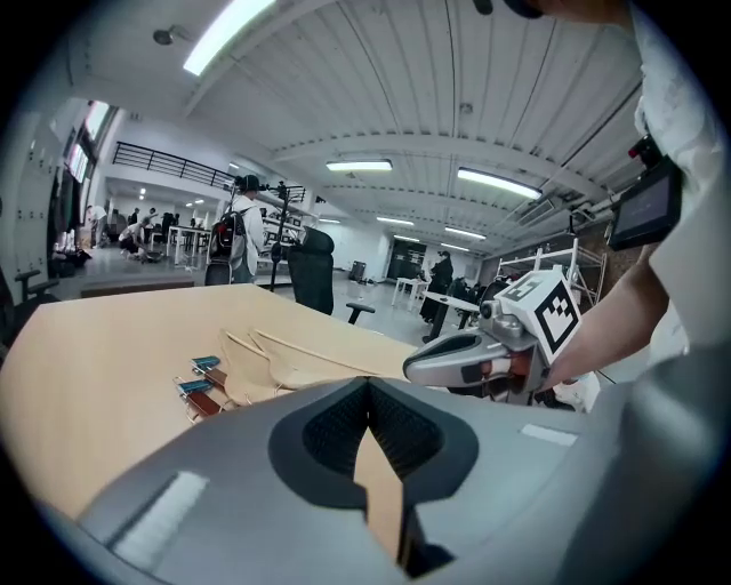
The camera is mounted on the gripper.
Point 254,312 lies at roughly 56 centimeters from the camera.
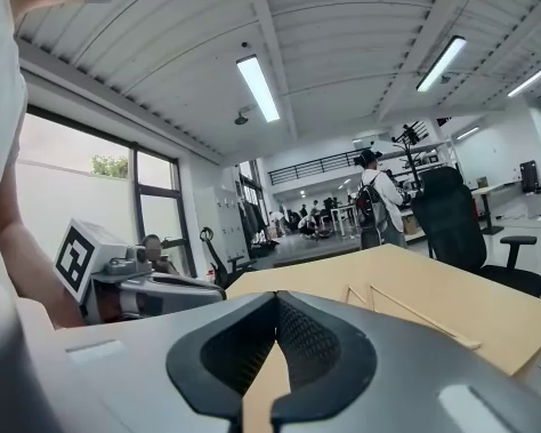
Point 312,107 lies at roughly 273 centimeters from the camera.
